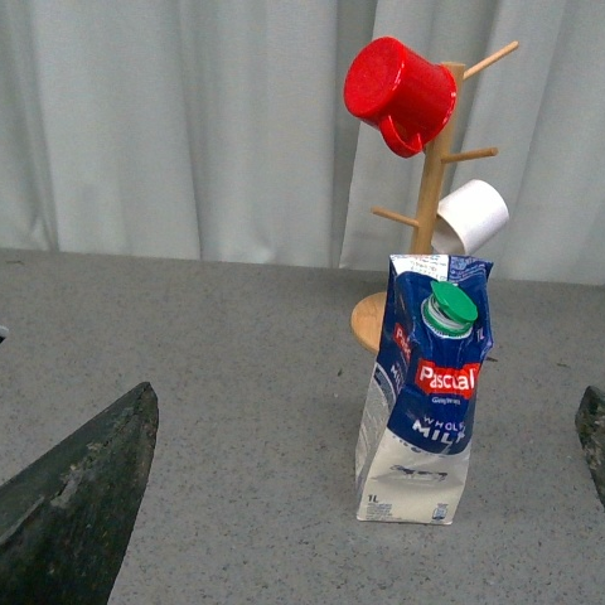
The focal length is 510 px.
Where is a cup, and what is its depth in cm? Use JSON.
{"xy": [400, 93], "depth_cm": 39.3}
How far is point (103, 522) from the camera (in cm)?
7.9
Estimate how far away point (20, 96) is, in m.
0.62
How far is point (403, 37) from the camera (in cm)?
54.7
